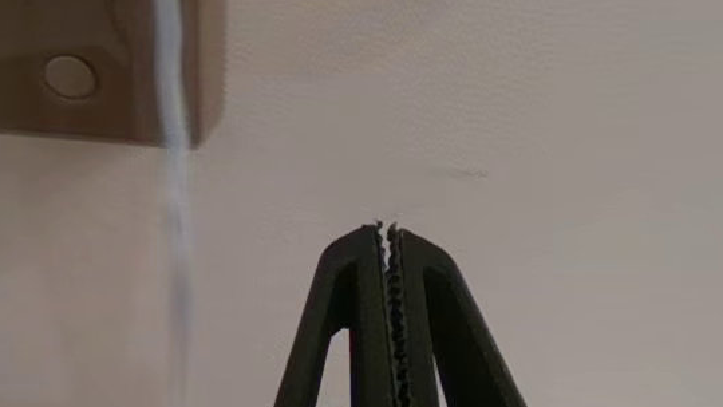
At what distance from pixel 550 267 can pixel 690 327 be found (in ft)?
0.174

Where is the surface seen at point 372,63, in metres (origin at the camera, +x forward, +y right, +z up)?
(0.234, 0.002, 0.036)

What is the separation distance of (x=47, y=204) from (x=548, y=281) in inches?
6.48

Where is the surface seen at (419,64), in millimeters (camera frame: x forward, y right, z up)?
(232, 15, 36)

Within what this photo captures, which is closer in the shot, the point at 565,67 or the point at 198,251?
the point at 565,67

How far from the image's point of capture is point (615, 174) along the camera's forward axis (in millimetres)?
242

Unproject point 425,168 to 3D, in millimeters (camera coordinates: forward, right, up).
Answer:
(253, 18, 10)

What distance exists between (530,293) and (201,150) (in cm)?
11.3

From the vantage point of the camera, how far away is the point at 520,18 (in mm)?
219

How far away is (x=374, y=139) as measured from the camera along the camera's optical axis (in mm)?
250

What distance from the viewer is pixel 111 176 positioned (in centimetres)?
27.0

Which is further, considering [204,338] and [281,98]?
[204,338]

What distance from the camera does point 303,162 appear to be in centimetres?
25.9

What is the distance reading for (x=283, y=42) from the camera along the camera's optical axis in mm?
233

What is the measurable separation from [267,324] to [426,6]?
0.450 feet

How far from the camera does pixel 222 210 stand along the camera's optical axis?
0.275 metres

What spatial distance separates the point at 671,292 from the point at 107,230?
183mm

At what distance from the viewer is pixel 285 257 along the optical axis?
0.285m

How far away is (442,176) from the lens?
9.98 inches

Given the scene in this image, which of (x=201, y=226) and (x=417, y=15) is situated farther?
(x=201, y=226)

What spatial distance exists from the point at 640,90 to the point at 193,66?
0.114m
